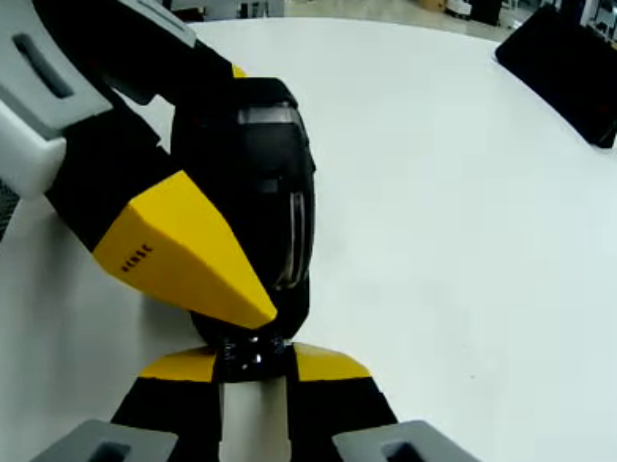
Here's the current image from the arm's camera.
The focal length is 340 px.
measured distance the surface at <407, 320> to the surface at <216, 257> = 10 centimeters
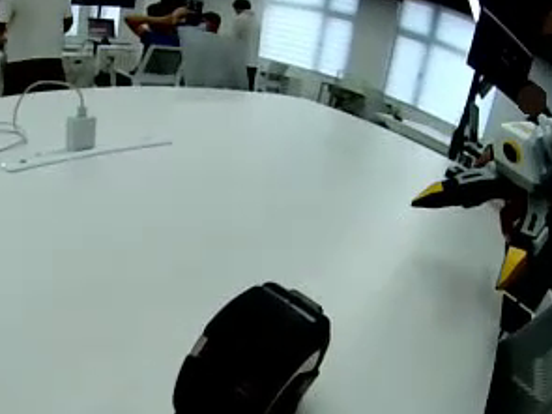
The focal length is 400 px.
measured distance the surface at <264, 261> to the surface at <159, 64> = 275 centimeters
